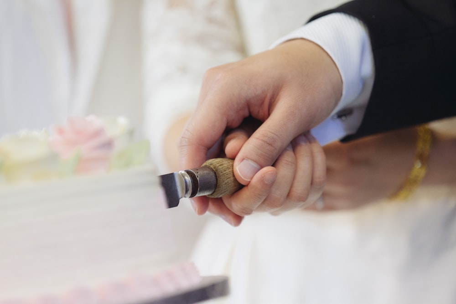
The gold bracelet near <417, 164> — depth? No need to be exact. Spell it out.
Fifty-four centimetres

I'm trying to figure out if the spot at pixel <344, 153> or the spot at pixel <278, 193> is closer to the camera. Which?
The spot at pixel <278, 193>

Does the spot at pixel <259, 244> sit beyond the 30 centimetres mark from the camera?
Yep

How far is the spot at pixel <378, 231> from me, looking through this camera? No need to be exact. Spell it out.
Fifty-five centimetres

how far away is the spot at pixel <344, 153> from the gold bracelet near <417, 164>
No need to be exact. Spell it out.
Seven centimetres

